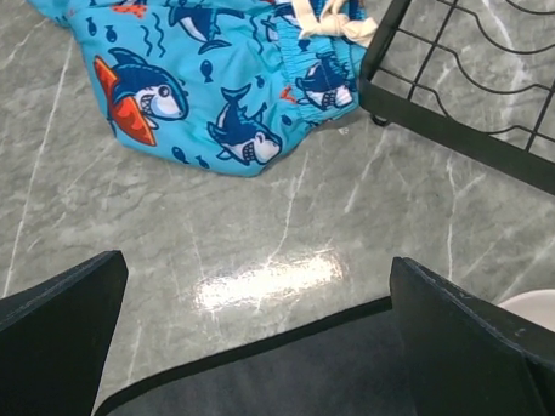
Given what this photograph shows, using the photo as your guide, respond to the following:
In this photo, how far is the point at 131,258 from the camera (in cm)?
38.7

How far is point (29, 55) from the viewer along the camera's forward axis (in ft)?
1.45

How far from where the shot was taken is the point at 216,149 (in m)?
0.37

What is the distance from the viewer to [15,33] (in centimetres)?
45.0

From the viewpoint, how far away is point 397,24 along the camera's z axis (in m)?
0.39

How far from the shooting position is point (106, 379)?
0.37 meters

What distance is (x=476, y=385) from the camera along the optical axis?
0.09 m

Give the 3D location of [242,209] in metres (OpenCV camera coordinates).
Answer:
(-0.028, 0.001, 0.382)

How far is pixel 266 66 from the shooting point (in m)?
0.38

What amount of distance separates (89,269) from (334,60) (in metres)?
0.28

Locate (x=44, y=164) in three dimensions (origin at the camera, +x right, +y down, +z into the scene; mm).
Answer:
(-206, -39, 417)

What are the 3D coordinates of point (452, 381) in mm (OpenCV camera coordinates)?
(36, 36, 99)

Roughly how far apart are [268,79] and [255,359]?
0.22m

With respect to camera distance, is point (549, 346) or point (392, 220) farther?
point (392, 220)

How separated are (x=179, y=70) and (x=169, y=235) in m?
0.13

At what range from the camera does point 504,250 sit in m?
0.35

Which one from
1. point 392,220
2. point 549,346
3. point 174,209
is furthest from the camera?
point 174,209

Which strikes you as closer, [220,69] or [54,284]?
[54,284]

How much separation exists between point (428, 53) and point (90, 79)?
27.7cm

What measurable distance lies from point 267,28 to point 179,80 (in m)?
0.08

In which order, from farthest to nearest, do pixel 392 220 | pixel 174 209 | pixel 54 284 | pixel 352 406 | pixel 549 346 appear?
pixel 174 209 → pixel 392 220 → pixel 352 406 → pixel 54 284 → pixel 549 346

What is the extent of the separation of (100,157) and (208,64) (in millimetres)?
127

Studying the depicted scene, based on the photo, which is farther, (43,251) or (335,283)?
(43,251)
